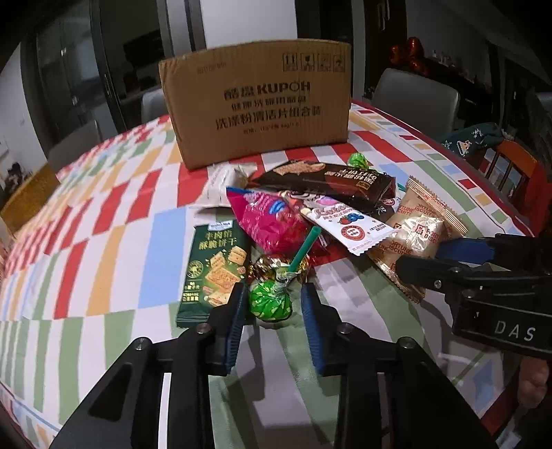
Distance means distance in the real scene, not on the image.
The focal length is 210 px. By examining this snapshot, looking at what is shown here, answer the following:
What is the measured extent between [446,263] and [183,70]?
0.280 meters

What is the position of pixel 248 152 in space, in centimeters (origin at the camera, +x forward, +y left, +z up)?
(26.4, 3.3, 10.9)

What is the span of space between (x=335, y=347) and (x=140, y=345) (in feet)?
0.248

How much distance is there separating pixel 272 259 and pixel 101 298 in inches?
6.44

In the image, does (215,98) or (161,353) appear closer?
(161,353)

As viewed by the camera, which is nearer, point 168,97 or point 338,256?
point 338,256

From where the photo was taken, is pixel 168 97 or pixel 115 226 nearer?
pixel 168 97

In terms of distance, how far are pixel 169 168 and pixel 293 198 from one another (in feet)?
0.707

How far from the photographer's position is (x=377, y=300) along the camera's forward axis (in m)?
0.128

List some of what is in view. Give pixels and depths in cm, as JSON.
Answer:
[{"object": "green foil lollipop", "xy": [269, 302], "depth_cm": 11.5}, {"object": "gold candy", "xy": [266, 268], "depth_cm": 13.4}, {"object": "green cracker pack", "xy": [214, 273], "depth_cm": 14.1}, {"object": "cardboard box", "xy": [257, 104], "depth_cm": 21.6}, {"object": "checked tablecloth", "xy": [104, 242], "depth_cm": 19.0}]

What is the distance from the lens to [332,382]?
97mm

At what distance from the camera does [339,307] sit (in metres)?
0.129

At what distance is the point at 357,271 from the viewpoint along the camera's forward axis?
145 millimetres

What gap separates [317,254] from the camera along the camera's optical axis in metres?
0.158

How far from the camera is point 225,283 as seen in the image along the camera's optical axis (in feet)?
0.441

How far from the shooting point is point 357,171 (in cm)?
17.1

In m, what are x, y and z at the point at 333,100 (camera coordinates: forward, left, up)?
(0.229, -0.078, 0.176)

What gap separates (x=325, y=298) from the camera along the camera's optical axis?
13.4 centimetres
